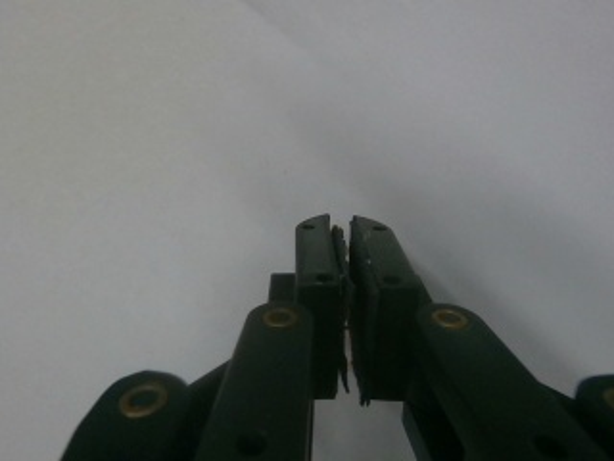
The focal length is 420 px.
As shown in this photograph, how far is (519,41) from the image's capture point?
0.159 meters

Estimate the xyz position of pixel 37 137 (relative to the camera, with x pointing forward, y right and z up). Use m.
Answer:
(0.150, -0.099, 0.034)

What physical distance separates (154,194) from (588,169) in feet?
0.473

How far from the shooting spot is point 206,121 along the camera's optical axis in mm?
150

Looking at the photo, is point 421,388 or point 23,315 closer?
point 421,388

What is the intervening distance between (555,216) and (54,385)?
0.159 metres

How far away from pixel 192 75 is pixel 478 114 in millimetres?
106

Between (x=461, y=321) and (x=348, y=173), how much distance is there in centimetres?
7.7

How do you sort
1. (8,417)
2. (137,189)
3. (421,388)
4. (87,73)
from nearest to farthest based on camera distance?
(421,388)
(8,417)
(137,189)
(87,73)

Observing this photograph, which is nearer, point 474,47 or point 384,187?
point 384,187

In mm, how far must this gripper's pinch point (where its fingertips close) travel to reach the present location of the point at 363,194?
33

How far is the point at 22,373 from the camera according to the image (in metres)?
0.119

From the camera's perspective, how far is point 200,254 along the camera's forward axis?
0.131m

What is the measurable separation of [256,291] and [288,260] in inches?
0.54

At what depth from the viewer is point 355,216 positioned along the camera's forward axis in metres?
0.128

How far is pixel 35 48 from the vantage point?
167mm

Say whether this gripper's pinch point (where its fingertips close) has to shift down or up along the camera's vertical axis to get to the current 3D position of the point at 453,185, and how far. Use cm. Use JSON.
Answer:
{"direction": "up", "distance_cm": 2.1}

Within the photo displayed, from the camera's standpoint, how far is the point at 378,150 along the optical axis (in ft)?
0.470

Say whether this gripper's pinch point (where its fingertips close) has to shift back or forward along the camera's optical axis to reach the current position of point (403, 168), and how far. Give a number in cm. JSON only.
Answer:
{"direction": "forward", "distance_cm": 2.8}

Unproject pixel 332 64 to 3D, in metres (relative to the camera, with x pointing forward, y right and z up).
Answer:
(0.158, 0.010, 0.063)

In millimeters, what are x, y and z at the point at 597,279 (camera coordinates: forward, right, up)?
(124, 86, -14)

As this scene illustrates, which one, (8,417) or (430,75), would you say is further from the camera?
(430,75)

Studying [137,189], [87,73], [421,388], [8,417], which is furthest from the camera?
[87,73]

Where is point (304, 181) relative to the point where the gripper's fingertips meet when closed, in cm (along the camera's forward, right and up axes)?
(2.7, -0.8, 2.3)

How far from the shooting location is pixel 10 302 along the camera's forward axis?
5.01 inches

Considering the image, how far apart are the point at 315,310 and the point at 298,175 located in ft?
0.229

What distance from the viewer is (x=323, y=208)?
13.6cm
